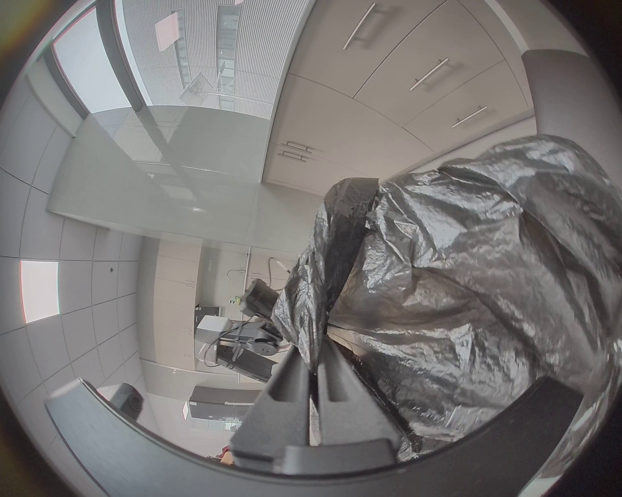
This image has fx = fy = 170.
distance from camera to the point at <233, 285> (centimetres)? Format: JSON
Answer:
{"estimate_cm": 270}
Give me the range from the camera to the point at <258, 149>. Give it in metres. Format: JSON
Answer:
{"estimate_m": 1.08}
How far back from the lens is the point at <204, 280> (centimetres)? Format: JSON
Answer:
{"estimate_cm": 254}
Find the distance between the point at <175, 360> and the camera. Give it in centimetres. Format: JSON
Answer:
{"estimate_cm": 205}
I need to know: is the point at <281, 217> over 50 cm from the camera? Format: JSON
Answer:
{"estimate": true}
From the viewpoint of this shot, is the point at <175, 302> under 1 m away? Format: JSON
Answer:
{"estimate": false}
